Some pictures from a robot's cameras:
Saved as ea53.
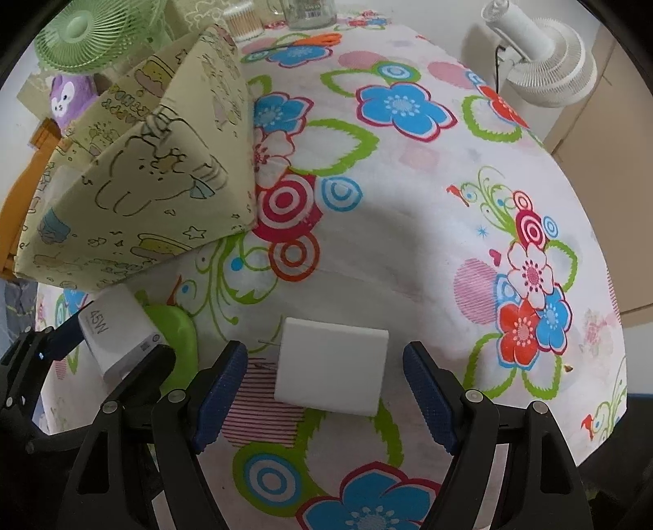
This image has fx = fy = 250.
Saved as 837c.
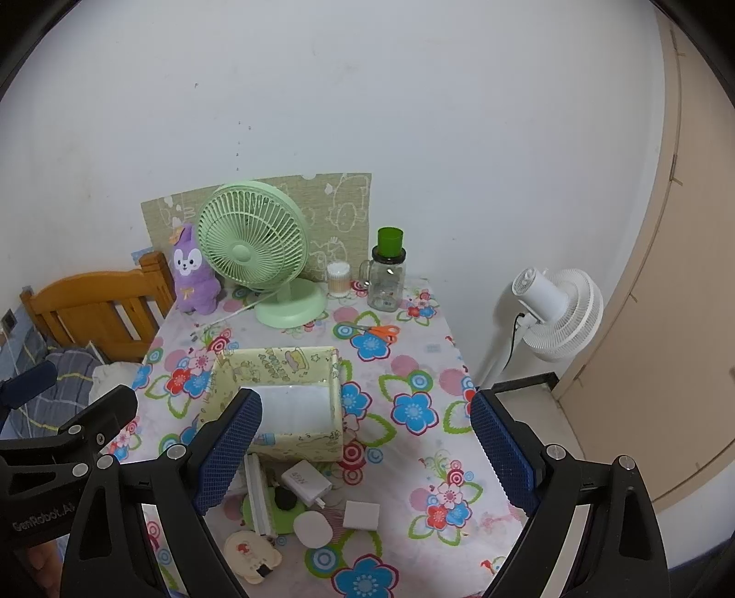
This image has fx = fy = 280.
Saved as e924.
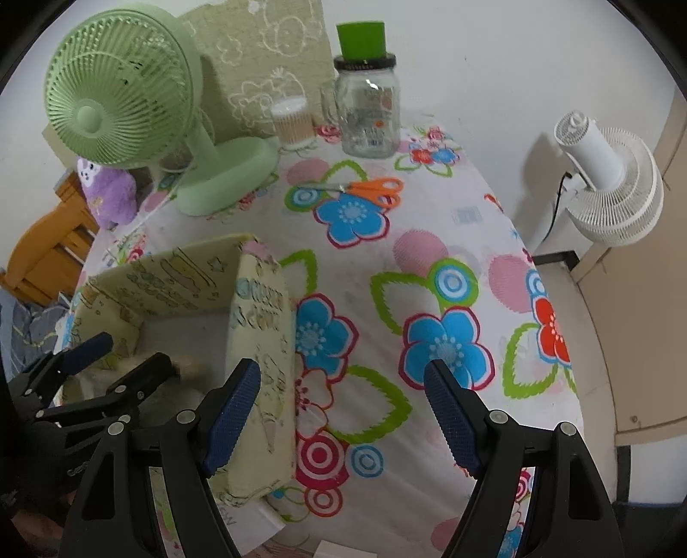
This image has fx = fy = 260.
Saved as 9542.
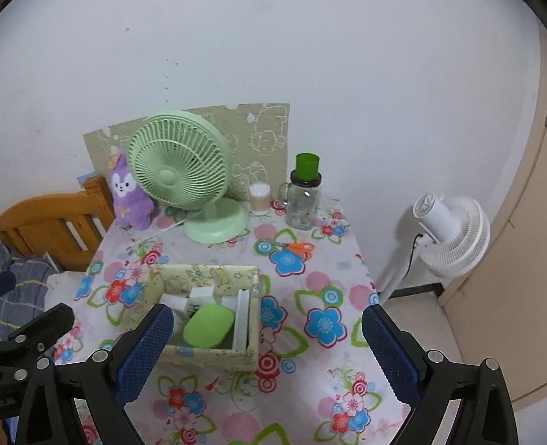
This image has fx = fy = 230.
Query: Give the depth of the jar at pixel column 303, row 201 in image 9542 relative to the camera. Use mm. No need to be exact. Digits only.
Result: 533
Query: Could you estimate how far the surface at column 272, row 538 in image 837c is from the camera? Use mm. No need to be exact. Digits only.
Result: 283
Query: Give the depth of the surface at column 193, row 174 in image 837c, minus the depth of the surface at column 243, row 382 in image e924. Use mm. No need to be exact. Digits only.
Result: 415
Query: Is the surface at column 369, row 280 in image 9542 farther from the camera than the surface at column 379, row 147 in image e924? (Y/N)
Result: Y.
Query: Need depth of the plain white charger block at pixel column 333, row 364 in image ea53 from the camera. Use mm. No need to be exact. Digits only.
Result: 100
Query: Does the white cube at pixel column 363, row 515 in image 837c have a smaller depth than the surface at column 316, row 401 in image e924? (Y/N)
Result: N.
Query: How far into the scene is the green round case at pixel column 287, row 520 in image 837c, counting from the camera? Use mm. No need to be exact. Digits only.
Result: 301
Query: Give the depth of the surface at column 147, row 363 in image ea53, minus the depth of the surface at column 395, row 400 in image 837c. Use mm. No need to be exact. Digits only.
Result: -379
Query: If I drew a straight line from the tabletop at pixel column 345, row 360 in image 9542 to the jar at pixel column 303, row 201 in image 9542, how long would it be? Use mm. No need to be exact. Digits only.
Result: 349
